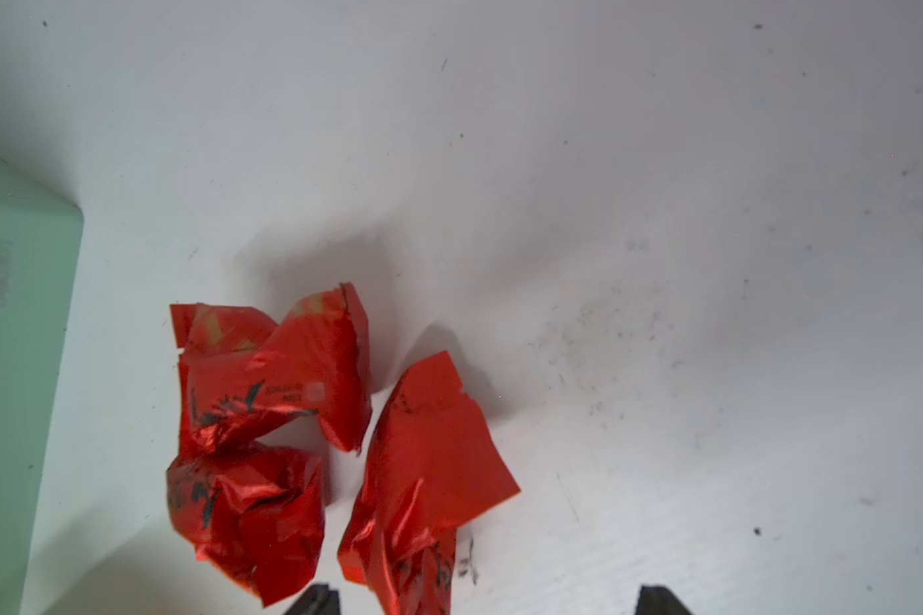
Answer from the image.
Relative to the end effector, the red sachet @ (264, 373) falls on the left.
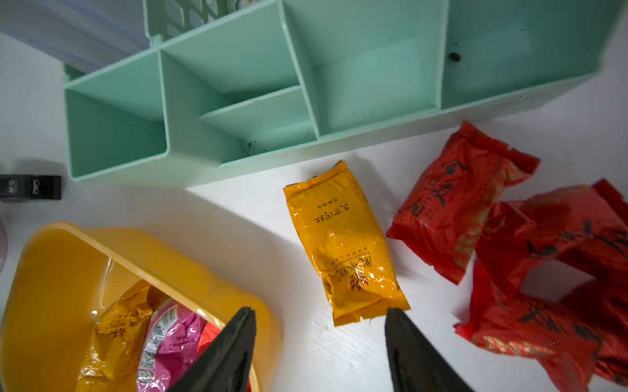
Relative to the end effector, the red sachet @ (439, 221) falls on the right.
